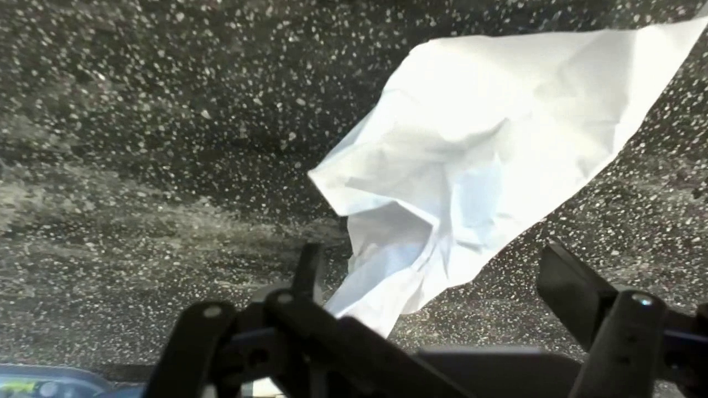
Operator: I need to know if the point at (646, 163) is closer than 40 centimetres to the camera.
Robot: Yes
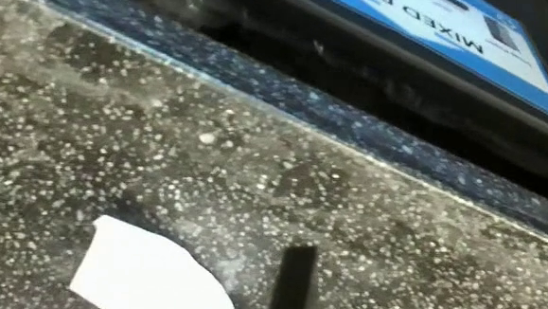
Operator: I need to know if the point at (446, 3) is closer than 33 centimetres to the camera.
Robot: No
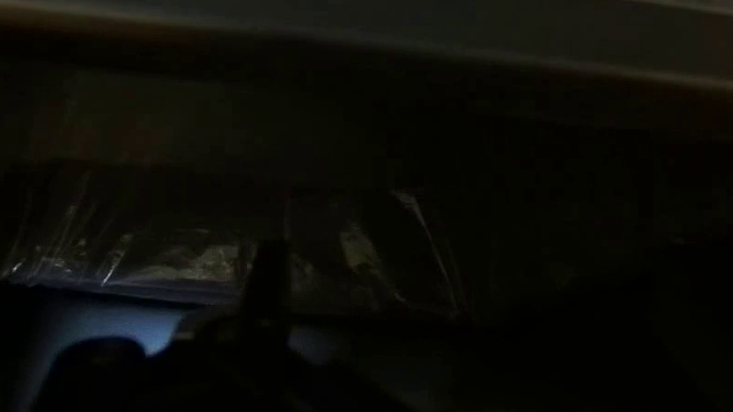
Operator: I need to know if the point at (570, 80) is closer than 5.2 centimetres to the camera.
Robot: No
